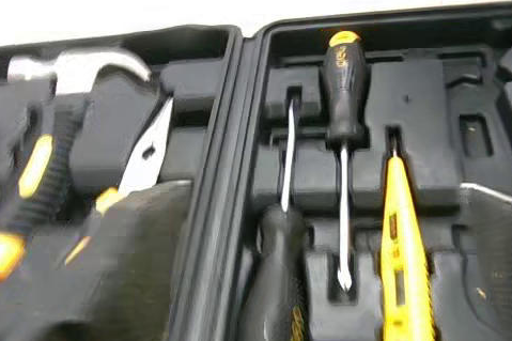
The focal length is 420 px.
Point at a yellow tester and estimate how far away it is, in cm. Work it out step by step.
Position in the image: (407, 294)
Edges: (382, 285), (429, 280)
Apparent size = sqrt((429 - 382)^2 + (285 - 280)^2) = 47 px
Real size ≈ 1.8 cm
Distance = focal length * real size / apparent size = 420 * 1.8 / 47 = 16.1 cm
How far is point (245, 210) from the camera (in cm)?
19.1
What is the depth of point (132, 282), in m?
0.07
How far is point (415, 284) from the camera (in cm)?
15.6
